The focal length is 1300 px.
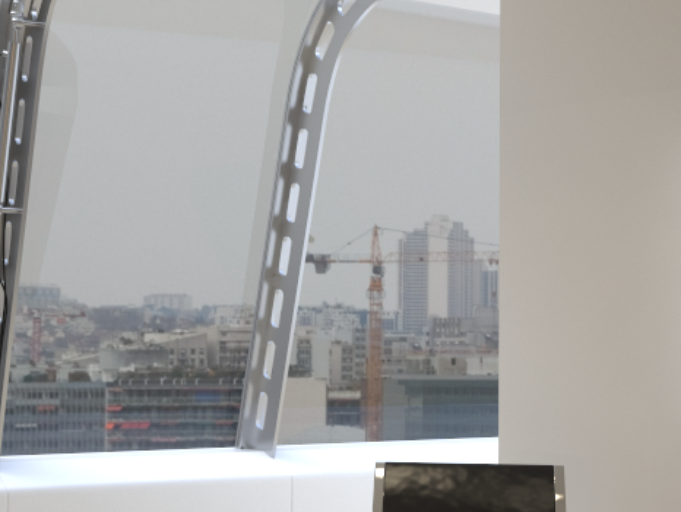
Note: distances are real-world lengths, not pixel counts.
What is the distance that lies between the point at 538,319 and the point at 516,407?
335 millimetres

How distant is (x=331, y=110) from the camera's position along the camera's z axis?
7.13m

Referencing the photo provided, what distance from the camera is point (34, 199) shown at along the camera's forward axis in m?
6.42

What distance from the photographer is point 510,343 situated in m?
4.78

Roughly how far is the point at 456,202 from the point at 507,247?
290 centimetres

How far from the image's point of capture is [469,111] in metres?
7.58

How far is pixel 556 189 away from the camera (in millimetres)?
4664

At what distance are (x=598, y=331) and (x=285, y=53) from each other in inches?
117

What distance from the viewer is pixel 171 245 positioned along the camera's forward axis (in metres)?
6.84

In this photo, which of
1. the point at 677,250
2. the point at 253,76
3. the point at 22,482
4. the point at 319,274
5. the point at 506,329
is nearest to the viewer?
the point at 677,250

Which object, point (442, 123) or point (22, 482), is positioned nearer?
point (22, 482)

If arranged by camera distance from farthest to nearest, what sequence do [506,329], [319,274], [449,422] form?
[449,422] → [319,274] → [506,329]

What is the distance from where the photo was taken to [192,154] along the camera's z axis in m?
6.78

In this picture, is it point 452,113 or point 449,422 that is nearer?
point 452,113

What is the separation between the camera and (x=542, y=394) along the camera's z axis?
466 cm

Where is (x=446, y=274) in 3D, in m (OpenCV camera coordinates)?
(0.64, 0.11, 7.78)

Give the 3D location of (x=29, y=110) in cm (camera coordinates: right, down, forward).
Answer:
(-144, -68, 603)

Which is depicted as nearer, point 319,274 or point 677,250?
point 677,250

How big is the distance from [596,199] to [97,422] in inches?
133

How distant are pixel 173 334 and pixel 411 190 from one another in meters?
1.63

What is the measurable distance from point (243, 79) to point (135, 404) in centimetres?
183

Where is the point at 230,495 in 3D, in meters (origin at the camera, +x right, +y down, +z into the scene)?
(-0.57, 1.24, 6.73)

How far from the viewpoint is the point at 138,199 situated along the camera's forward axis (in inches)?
263
